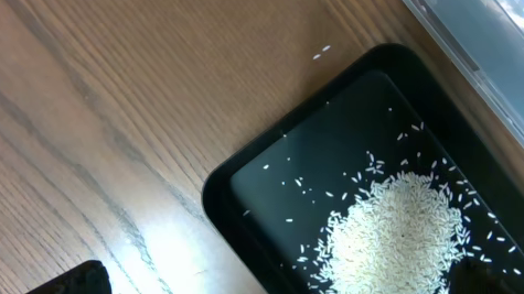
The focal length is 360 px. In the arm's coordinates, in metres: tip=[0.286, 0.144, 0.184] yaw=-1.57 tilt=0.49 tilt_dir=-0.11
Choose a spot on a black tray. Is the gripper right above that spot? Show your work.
Black tray: at (383, 97)
Spot straight below the gripper: (261, 202)
Error right in the image ≈ 0.098 m
Error up in the image ≈ 0.086 m
Image right, in the arm's axes = (cos(yaw), sin(yaw)) = (cos(-1.57), sin(-1.57)) = (0.001, -1.000)
Image up, in the arm's axes = (-sin(yaw), cos(yaw)) = (1.000, 0.001)
Move = error right × image right + error up × image up = 0.098 × (0.001, -1.000) + 0.086 × (1.000, 0.001) = (0.086, -0.098) m
New position = tip + move = (0.286, 0.144) + (0.086, -0.098) = (0.372, 0.046) m
Distance to move = √(0.086² + (-0.098)²) = 0.130 m
Lined up (within 0.02 m)? 0.130 ≥ 0.02, so no
